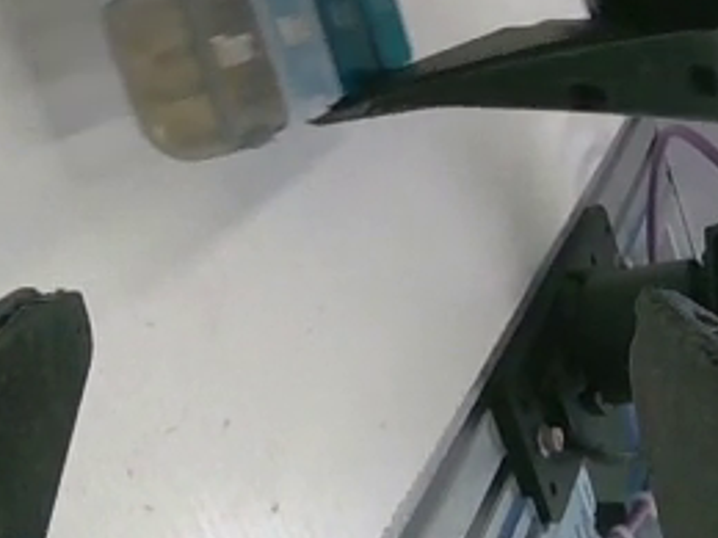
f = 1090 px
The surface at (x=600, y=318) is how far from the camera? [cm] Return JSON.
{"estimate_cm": 48.4}
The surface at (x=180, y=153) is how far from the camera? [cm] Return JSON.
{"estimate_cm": 22.9}
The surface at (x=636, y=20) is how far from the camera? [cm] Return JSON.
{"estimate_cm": 25.7}
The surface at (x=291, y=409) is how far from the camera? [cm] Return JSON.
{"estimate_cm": 30.3}
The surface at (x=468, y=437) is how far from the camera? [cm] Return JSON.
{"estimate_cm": 40.9}
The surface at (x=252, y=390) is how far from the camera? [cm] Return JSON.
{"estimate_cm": 28.8}
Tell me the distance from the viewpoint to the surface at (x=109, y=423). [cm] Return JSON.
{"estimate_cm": 24.0}
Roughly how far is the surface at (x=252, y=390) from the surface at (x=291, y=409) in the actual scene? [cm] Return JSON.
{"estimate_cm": 1.8}
